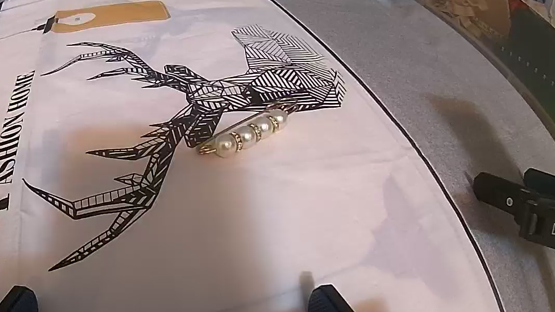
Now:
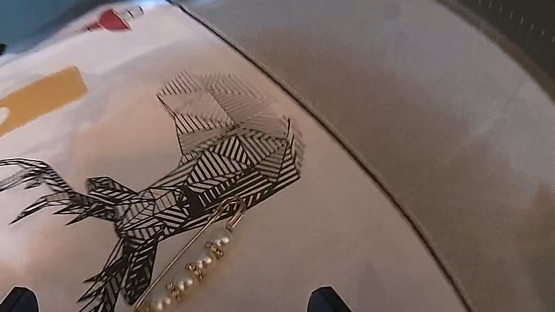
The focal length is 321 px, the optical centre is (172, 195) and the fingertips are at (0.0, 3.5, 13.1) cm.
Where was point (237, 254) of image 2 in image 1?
[287, 135]
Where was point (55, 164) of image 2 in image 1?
[136, 52]
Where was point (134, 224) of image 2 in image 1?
[204, 98]
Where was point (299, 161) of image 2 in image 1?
[340, 97]
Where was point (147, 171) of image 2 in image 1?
[218, 71]
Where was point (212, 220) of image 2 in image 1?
[269, 110]
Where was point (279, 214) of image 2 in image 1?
[323, 122]
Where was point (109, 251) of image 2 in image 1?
[178, 110]
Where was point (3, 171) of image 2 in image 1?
[85, 49]
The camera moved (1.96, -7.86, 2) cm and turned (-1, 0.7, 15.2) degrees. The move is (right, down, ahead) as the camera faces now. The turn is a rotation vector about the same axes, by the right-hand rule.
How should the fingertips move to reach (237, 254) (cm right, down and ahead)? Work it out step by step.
Same point in image 1: (287, 135)
Lens distortion: small
Without the rotation = (287, 135) rotated by (1, -0.7, -15.2) degrees = (263, 102)
Shift in y = 102 - 254 = -152 px
Pixels from centre = 102 - 195 = -93 px
Depth = (focal length * move down - pixels from centre * move ahead) / shift = (321 * (-7.86) - (-93) * 2) / (-152) = (-2523.06 - (-186)) / (-152) = -2337.06 / (-152) = 15.4 cm
Right of the camera = (x - centre x) * depth / focal length = (237 - 172) * 15.4 / 321 = 3.1 cm
Down from the camera = (y - centre y) * depth / focal length = (254 - 195) * 15.4 / 321 = 2.8 cm
From the fingertips = (right, down, depth) - fingertips = (3.1, 2.8, 15.4) - (0.0, 3.5, 13.1) = (3.1, -0.7, 2.3) cm
Between the fingers? no
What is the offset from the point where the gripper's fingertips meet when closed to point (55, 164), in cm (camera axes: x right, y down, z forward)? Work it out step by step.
Same point in image 1: (136, 52)
Lens distortion: too large to triangulate
Depth ~ 19.7 cm
Right of the camera ~ -7.6 cm
Down from the camera ~ -2.0 cm
From the fingertips = (right, down, depth) - fingertips = (-7.6, -2.0, 19.7) - (0.0, 3.5, 13.1) = (-7.6, -5.5, 6.6) cm
Between the fingers? no
